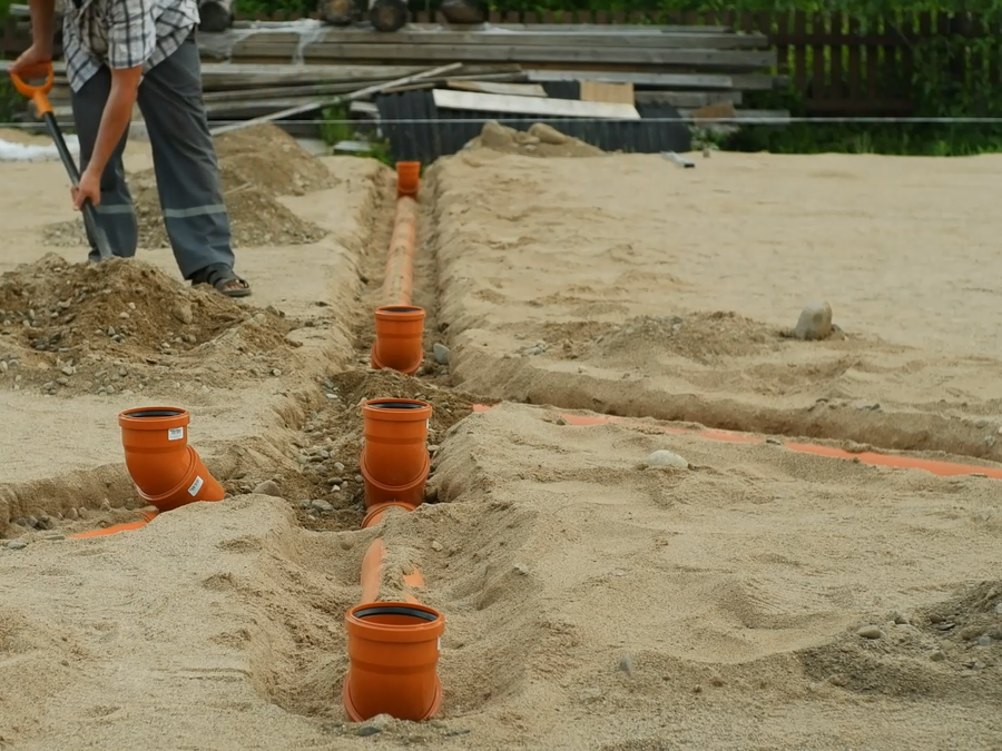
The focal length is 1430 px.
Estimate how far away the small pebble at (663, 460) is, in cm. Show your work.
Endpoints: (643, 461), (688, 463)
Real size ≈ 10.9 cm
Size in pixels = √((688 - 643)² + (463 - 461)²) = 45 px
Distance = focal length × real size / size in pixels = 1430 × 10.9 / 45 = 346.4 cm
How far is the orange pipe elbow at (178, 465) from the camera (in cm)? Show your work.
Endpoints: (140, 407), (184, 505)
Real size ≈ 24.3 cm
Size in pixels = √((184 - 140)² + (505 - 407)²) = 107 px
Distance = focal length × real size / size in pixels = 1430 × 24.3 / 107 = 324.8 cm
